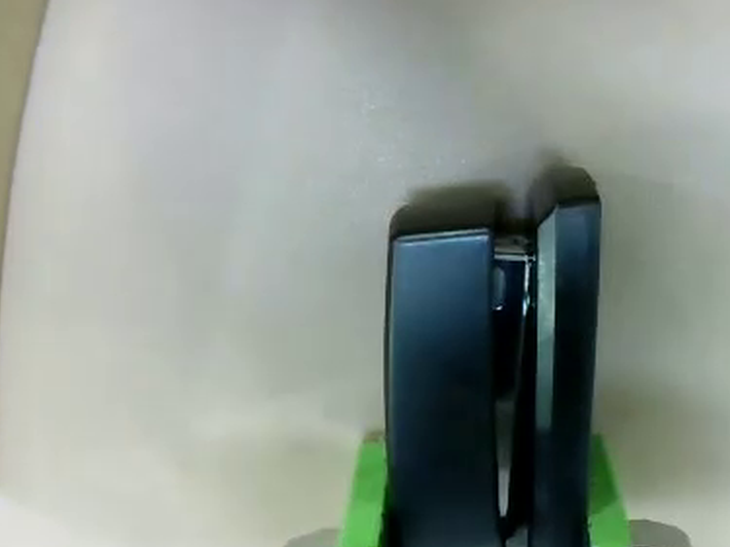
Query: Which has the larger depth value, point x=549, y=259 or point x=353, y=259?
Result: Point x=353, y=259.
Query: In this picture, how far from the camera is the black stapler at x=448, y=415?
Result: 11.4 centimetres.
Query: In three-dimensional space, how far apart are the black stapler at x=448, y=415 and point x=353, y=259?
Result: 4.1 centimetres.
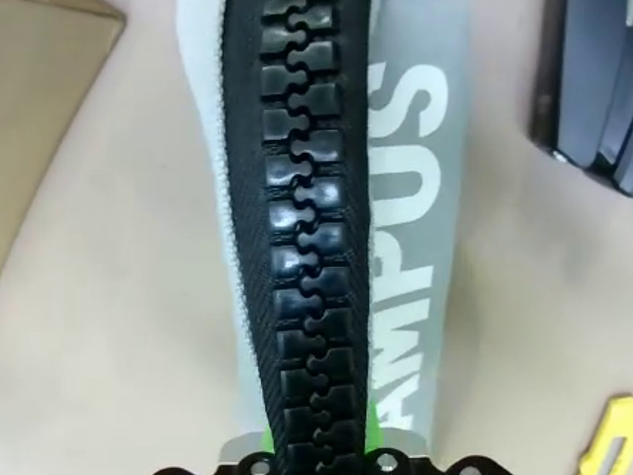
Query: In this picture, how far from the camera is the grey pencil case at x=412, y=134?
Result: 14.1 centimetres.
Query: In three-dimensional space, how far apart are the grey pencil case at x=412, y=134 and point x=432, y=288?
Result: 5.0 centimetres.
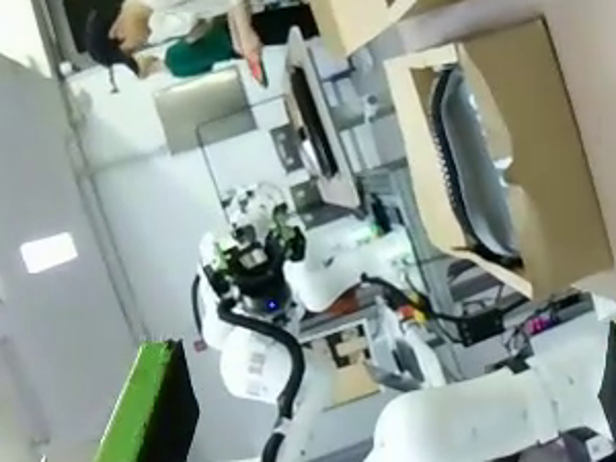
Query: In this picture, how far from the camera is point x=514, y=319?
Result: 279.2 centimetres.
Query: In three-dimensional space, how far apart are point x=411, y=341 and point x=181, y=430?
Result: 289.2 centimetres.
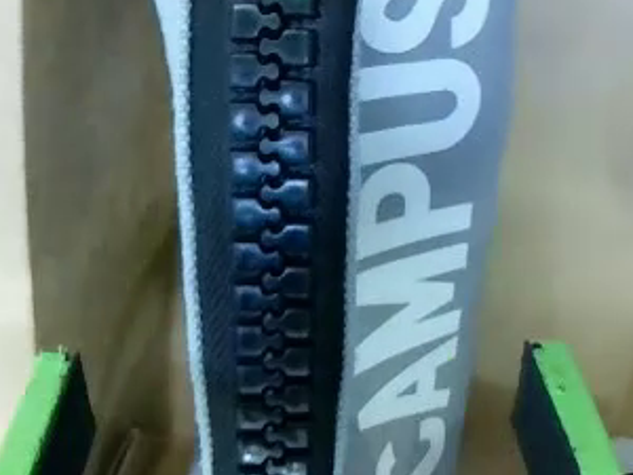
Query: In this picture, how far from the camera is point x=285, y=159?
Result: 12.5 centimetres.
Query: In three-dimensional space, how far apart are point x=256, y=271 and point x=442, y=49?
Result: 7.1 centimetres.
